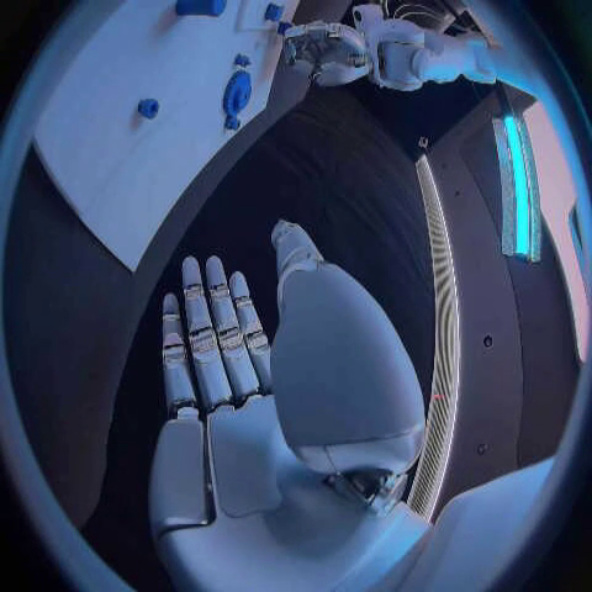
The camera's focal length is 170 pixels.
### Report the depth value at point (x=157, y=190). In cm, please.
Estimated at 14.6 centimetres.

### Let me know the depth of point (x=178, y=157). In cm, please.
Roughly 15.3 centimetres from the viewpoint.

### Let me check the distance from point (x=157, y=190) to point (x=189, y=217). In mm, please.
~136 millimetres

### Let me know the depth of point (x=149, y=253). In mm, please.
That's 198 millimetres.

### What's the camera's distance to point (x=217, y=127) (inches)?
7.7 inches from the camera.

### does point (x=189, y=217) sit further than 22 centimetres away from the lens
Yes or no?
Yes.

